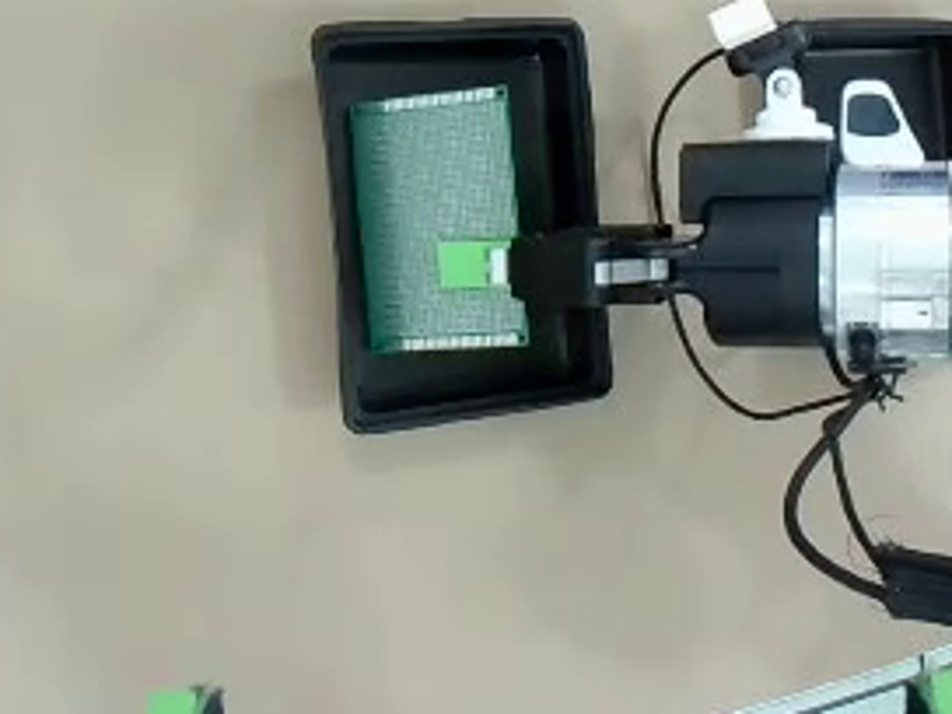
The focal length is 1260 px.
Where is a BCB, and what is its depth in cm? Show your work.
Location: (432, 211)
Edges: (428, 97), (447, 348)
Size in the image = sqrt((447 - 428)^2 + (348 - 97)^2) = 252 px
True size ≈ 12.5 cm
Distance = focal length * true size / size in the image = 1260 * 12.5 / 252 = 62.5 cm
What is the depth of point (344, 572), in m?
0.610
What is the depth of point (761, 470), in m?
0.708
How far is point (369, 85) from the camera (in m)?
0.602
